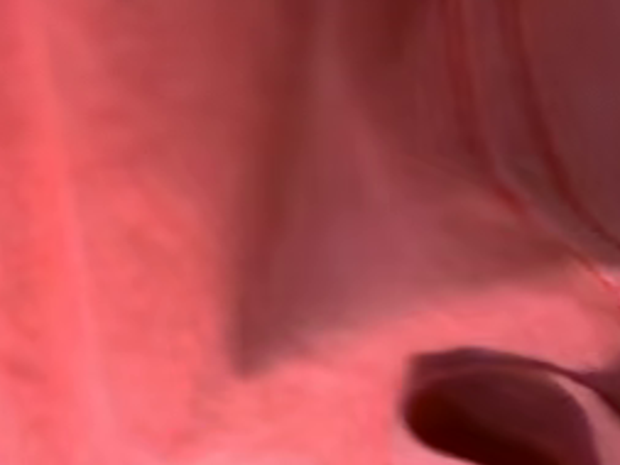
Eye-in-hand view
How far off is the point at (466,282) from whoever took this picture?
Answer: 10.1 cm
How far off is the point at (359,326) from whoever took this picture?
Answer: 11.2 cm
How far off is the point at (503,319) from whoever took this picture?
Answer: 10.1 cm
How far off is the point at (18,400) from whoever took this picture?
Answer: 15.6 cm
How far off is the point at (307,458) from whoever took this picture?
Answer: 12.9 cm
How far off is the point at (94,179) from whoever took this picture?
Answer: 12.1 cm
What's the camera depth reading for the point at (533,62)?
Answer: 8.6 cm
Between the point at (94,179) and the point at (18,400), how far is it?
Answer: 5.8 cm
